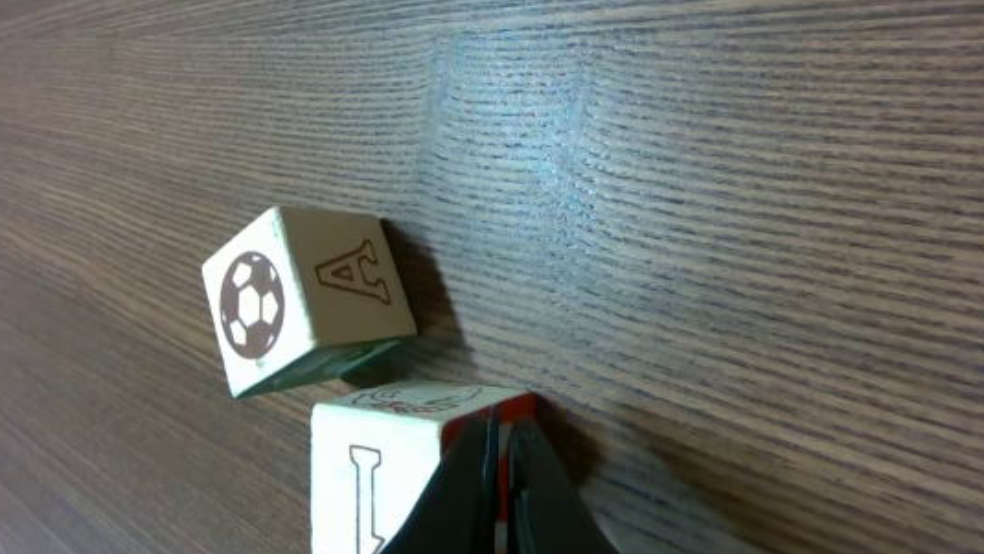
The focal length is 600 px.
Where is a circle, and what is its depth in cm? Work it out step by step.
Pixel: (252, 302)
Edge pixels: (251, 253), (251, 359)
Span in the image = 359 - 253 = 106 px
Real span ≈ 2.1 cm
Depth = focal length * real span / span in the image = 600 * 2.1 / 106 = 11.9 cm
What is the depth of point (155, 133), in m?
0.205
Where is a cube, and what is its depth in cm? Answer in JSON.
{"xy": [309, 308], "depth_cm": 11.3}
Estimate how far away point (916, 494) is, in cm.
8.4
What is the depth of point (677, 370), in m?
0.104
